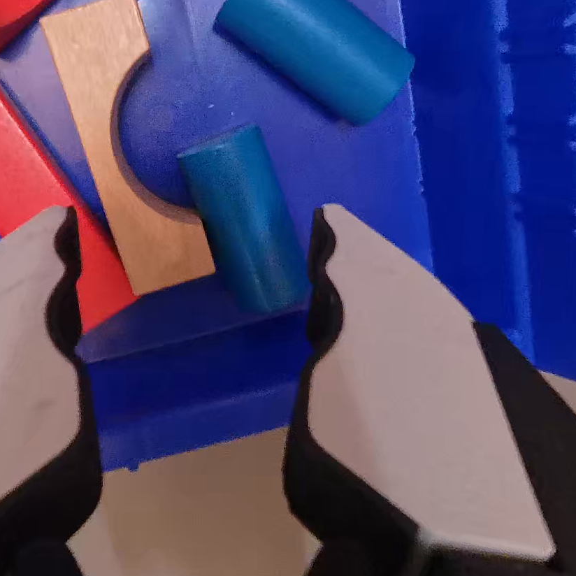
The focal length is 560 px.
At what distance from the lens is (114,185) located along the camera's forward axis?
171 millimetres

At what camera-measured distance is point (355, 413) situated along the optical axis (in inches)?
3.09

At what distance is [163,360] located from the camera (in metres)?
0.213

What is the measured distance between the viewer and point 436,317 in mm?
97

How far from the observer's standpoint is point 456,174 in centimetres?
20.3

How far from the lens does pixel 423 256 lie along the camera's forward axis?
0.236m

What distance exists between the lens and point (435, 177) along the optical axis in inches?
8.53

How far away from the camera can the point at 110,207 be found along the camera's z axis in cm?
17.3

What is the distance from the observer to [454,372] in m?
0.087
